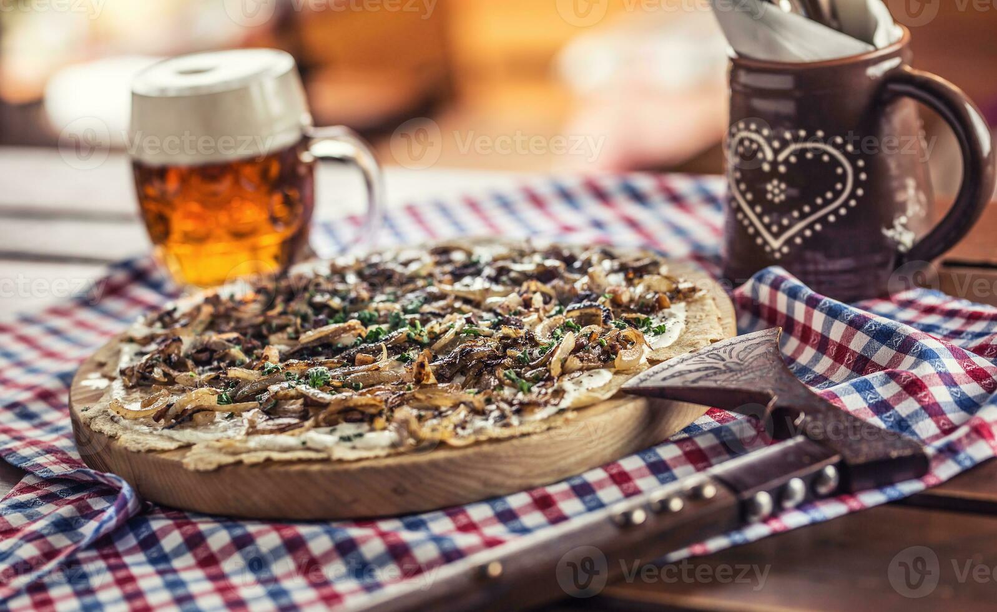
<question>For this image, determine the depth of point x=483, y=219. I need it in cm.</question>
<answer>110 cm</answer>
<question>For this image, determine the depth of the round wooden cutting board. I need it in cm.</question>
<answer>71 cm</answer>
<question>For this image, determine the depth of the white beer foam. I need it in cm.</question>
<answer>91 cm</answer>
